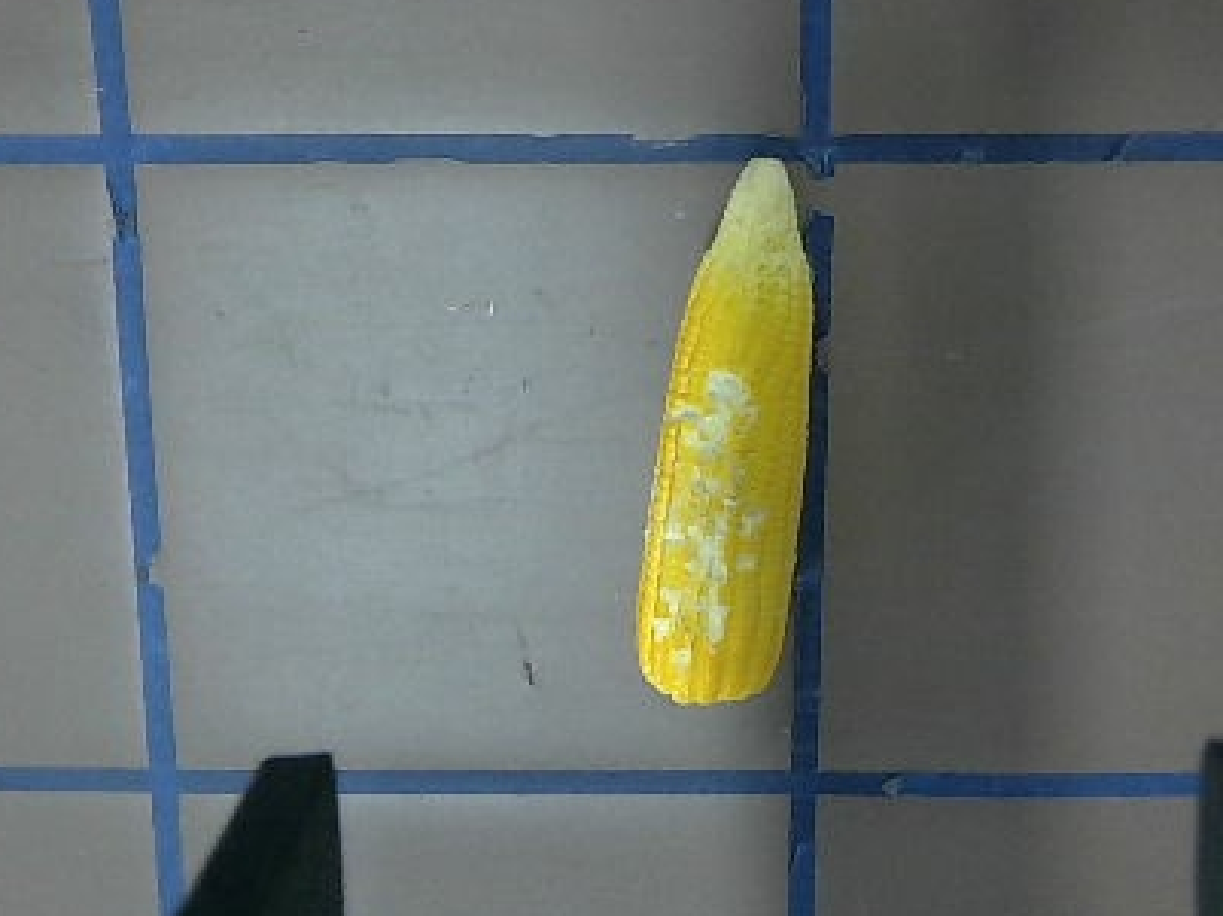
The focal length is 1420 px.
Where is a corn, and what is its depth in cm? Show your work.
Position in the image: (722, 521)
Edges: (699, 701), (773, 161)
Size in the image = √((773 - 699)² + (701 - 161)²) = 545 px
Physical size ≈ 17.7 cm
Depth = focal length × physical size / size in the image = 1420 × 17.7 / 545 = 46.1 cm
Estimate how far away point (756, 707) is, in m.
0.513
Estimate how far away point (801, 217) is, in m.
0.476
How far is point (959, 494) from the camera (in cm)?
49.5
